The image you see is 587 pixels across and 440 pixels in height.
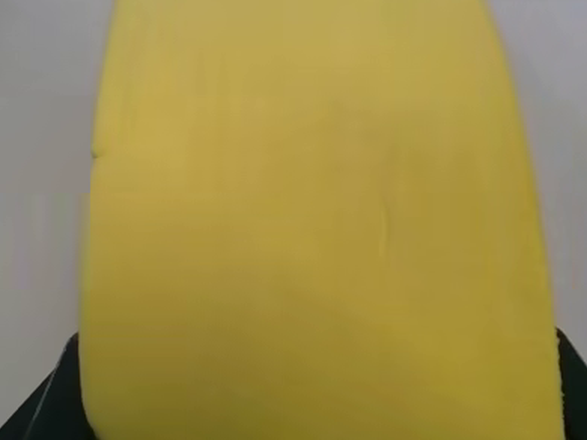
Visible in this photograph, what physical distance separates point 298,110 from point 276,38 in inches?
0.43

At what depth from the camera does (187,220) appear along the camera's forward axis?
0.203ft

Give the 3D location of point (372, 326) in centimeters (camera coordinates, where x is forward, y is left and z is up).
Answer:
(5.8, -0.8, -1.0)

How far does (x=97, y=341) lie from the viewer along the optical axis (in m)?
0.059

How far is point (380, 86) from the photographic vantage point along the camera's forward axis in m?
0.069

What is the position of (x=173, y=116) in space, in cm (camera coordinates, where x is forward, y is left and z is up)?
(6.7, 1.3, 1.1)

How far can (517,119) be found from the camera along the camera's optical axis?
68 mm

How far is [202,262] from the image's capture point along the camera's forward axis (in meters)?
0.060

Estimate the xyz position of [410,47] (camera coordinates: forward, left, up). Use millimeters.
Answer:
(72, -14, 20)

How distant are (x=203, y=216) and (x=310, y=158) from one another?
1.3cm

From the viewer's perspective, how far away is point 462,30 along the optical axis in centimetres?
7.4

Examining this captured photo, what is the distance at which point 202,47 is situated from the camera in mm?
71

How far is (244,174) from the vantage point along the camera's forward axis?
0.209 feet

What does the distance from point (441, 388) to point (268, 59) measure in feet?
0.135

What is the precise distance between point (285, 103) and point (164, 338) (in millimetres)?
29

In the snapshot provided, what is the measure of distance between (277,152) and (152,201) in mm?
14

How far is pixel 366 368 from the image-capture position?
2.25 inches

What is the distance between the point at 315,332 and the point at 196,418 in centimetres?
1.5
